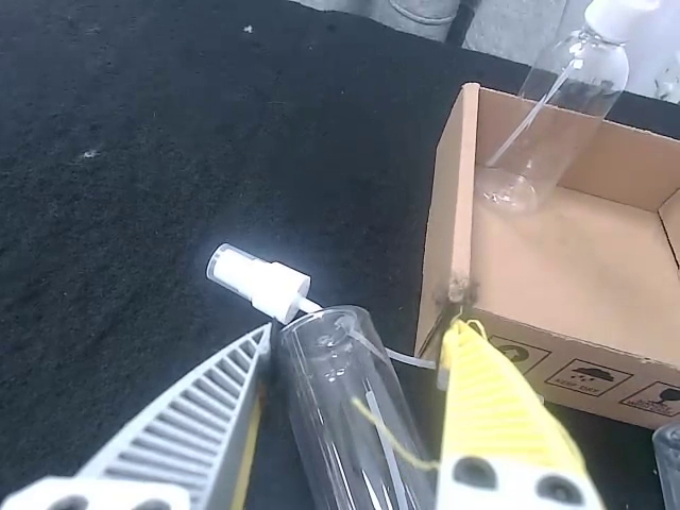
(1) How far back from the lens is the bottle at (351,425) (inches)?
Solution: about 6.2 in
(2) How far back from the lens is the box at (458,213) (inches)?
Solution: about 8.2 in
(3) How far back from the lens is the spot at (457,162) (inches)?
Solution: about 9.4 in
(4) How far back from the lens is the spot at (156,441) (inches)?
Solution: about 3.4 in
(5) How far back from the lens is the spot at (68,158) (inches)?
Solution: about 10.6 in
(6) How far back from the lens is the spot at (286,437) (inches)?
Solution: about 7.7 in
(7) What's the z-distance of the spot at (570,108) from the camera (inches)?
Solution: about 9.5 in
